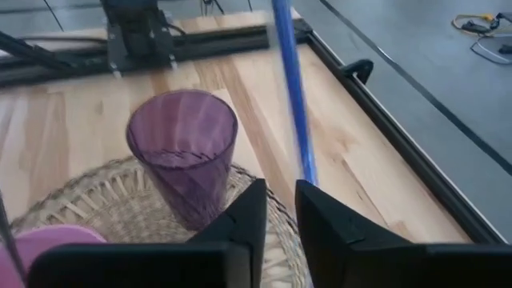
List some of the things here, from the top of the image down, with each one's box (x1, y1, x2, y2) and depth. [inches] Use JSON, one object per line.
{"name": "yellow and black cable", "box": [451, 14, 512, 37], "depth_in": 102.3}
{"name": "black clamp", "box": [340, 59, 374, 84], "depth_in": 20.3}
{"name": "purple plastic cup", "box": [126, 90, 238, 230], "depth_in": 10.5}
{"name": "woven round placemat", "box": [11, 157, 309, 287], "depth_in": 13.0}
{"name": "pink bowl", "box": [0, 225, 106, 288], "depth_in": 9.2}

